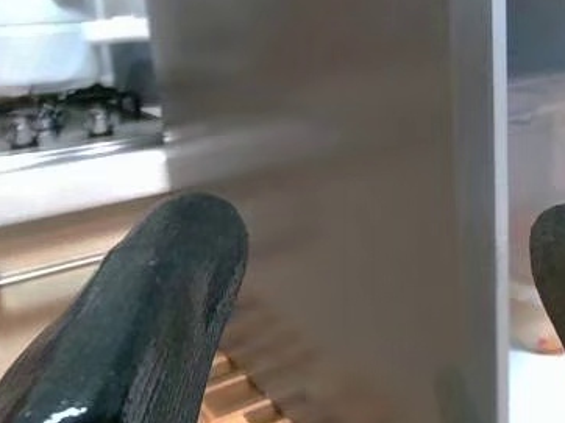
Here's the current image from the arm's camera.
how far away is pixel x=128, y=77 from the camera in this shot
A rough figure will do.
About 98 cm
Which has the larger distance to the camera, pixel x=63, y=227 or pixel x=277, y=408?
Pixel x=63, y=227
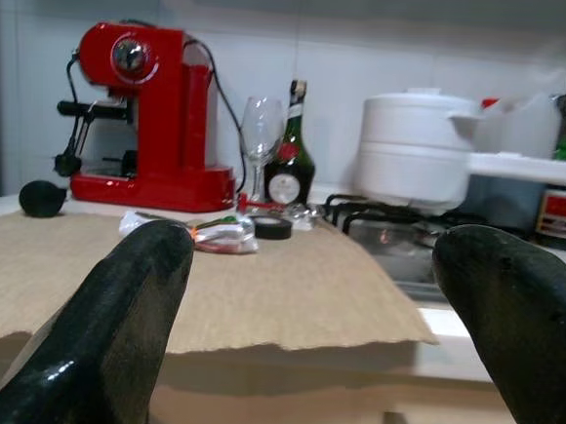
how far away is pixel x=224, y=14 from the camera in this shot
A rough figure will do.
About 80 cm
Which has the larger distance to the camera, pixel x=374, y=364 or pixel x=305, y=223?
Pixel x=305, y=223
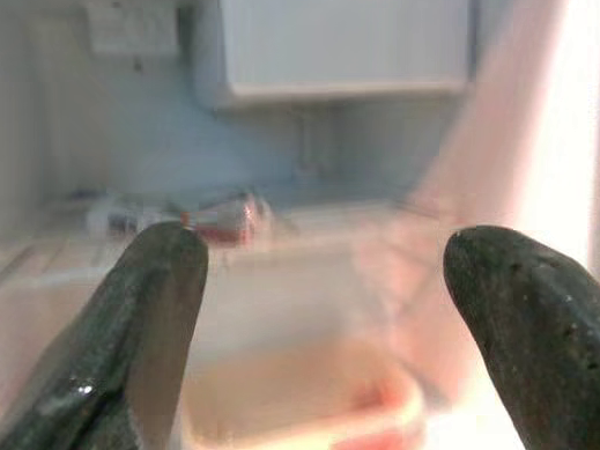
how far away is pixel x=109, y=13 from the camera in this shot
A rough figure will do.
About 45 cm
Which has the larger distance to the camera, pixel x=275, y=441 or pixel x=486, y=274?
Pixel x=275, y=441
